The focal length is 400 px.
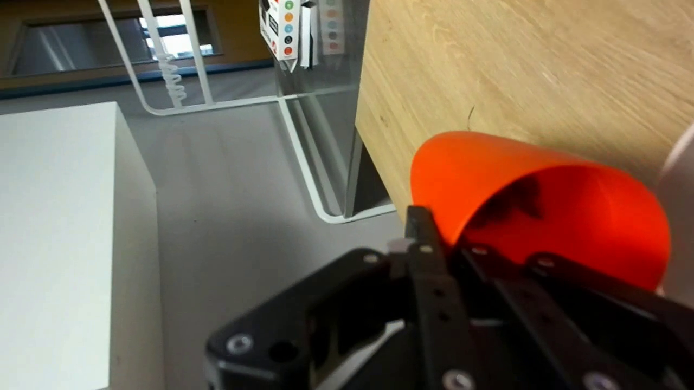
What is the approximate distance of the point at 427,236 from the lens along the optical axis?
137mm

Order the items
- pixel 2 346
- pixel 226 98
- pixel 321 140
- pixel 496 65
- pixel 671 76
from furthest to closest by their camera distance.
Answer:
pixel 226 98, pixel 321 140, pixel 2 346, pixel 496 65, pixel 671 76

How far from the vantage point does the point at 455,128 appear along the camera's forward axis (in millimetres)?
430

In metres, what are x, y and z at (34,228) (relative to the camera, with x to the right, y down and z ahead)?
(-0.565, 0.058, 0.714)

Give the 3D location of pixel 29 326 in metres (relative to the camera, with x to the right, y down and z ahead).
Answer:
(-0.486, 0.199, 0.603)

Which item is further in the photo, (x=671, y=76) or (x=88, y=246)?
(x=88, y=246)

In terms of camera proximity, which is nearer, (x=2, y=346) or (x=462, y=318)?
(x=462, y=318)

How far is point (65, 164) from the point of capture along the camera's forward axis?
81.5 cm

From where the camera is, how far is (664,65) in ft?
0.720

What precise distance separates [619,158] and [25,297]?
0.807 metres

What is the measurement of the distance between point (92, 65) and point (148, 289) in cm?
148.0

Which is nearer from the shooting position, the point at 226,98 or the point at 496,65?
the point at 496,65

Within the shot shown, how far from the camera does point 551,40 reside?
287 mm

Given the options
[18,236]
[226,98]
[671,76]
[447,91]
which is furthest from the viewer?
[226,98]

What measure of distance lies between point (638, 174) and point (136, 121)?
1549 millimetres

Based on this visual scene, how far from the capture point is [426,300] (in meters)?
0.094

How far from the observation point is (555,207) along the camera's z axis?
0.634ft

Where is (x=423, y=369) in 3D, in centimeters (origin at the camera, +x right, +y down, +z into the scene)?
(1.3, 3.2, 7.3)

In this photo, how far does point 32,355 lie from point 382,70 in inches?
25.58

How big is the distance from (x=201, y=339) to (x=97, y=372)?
36.2cm

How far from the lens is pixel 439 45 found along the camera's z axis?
42.1cm

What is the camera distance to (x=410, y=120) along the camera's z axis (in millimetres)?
528

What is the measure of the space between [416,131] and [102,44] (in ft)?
6.834
